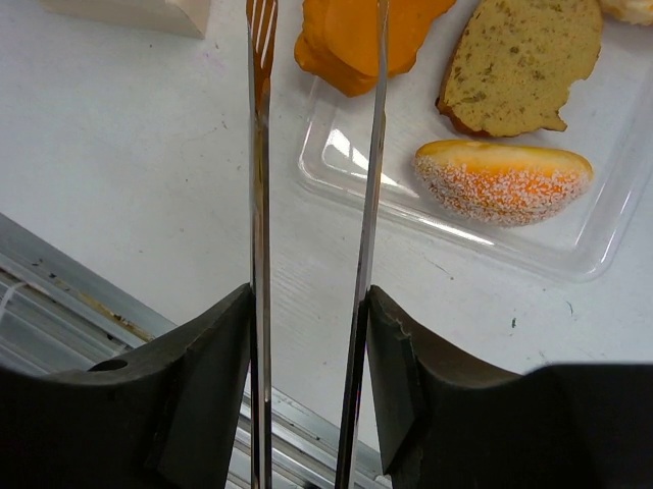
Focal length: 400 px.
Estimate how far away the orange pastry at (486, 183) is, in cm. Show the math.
Actual size ≈ 10.2 cm
Edge pixels: (419, 176), (582, 193)
Size in the image = sqrt((582 - 419)^2 + (193 - 176)^2) = 164 px
Distance = focal length * actual size / size in the image = 400 * 10.2 / 164 = 24.9 cm
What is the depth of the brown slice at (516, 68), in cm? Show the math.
Actual size ≈ 9.7 cm
Edge pixels: (447, 68), (593, 68)
Size in the image = 593 - 447 = 146 px
Distance = focal length * actual size / size in the image = 400 * 9.7 / 146 = 26.6 cm
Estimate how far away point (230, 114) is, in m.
0.299
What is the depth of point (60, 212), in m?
0.313
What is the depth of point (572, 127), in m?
0.294
